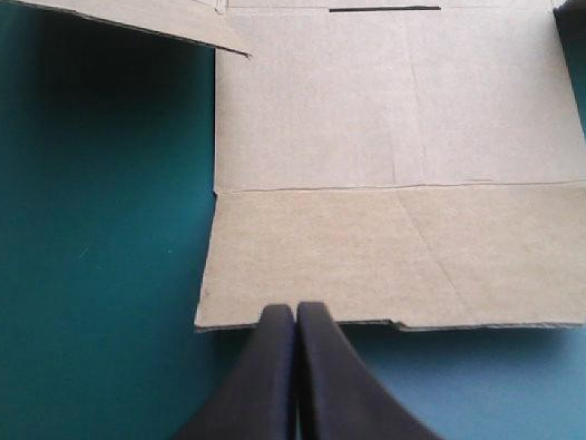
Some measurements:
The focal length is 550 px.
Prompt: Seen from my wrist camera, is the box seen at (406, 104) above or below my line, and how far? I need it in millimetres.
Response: up 23

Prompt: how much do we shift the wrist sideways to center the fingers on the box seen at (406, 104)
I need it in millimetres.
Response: right 53

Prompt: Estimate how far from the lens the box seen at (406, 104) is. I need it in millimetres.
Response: 251

